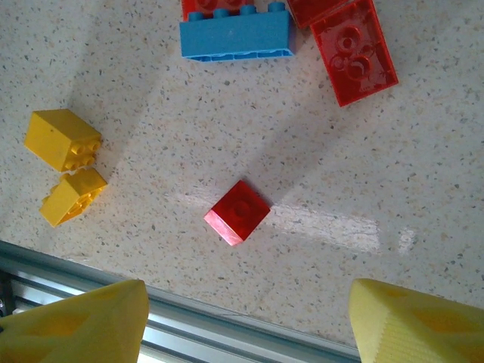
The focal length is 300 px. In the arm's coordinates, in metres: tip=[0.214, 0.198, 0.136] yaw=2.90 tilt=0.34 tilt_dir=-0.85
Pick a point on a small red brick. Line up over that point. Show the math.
Small red brick: at (237, 212)
Going straight down, the gripper lands at: (296, 186)
Gap right in the picture ≈ -0.038 m
Gap up in the picture ≈ -0.017 m
Picture right, in the arm's axes = (cos(yaw), sin(yaw)) = (cos(2.90), sin(2.90)) = (-0.971, 0.239)
Picture up, in the arm's axes = (-sin(yaw), cos(yaw)) = (-0.239, -0.971)
Move = gap right × picture right + gap up × picture up = -0.038 × (-0.971, 0.239) + (-0.017) × (-0.239, -0.971) = (0.041, 0.007) m
Target = tip + move = (0.214, 0.198) + (0.041, 0.007) = (0.255, 0.205) m
Length of the move = √(0.041² + 0.007²) = 0.042 m
Lined up to begin with (within 0.02 m)? 0.042 ≥ 0.02, so no
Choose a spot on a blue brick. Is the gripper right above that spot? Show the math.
Blue brick: at (237, 34)
Going straight down, the gripper lands at: (296, 186)
Gap right in the picture ≈ -0.030 m
Gap up in the picture ≈ 0.094 m
Picture right, in the arm's axes = (cos(yaw), sin(yaw)) = (cos(2.90), sin(2.90)) = (-0.971, 0.239)
Picture up, in the arm's axes = (-sin(yaw), cos(yaw)) = (-0.239, -0.971)
Move = gap right × picture right + gap up × picture up = -0.030 × (-0.971, 0.239) + 0.094 × (-0.239, -0.971) = (0.007, -0.098) m
Target = tip + move = (0.214, 0.198) + (0.007, -0.098) = (0.221, 0.100) m
Length of the move = √(0.007² + (-0.098)²) = 0.098 m
Lined up (within 0.02 m)? 0.098 ≥ 0.02, so no
